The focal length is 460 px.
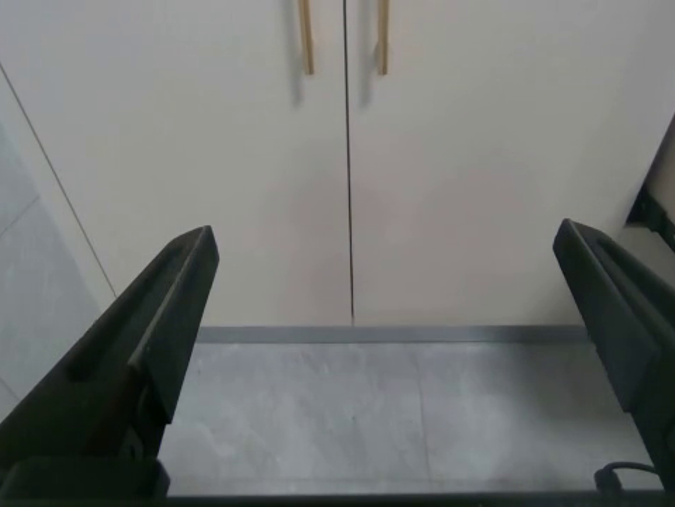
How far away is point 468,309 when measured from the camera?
2.637 ft

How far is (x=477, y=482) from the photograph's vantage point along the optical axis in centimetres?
75.3

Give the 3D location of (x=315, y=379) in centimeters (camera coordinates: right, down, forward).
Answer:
(-4.4, 24.8, 90.9)

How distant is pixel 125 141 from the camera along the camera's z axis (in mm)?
605

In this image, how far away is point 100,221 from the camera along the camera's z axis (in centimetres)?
69.6

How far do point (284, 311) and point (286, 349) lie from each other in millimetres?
164

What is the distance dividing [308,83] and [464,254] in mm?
354

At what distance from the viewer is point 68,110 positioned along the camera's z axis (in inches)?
22.82

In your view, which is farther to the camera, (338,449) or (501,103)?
(338,449)

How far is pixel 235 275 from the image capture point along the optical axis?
764 millimetres

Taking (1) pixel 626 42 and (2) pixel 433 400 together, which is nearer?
(1) pixel 626 42

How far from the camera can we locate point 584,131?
576 millimetres

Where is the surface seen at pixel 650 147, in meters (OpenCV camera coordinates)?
(0.410, -0.139, 0.586)

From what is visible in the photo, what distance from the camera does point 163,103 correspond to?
56.9 cm

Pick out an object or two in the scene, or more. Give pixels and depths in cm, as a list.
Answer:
- closed cabinet doors [349, 141]: 59.8 cm

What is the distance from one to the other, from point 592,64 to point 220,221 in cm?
52.7

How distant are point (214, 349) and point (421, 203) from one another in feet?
1.826

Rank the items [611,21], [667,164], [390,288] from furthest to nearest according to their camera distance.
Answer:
[390,288] → [667,164] → [611,21]
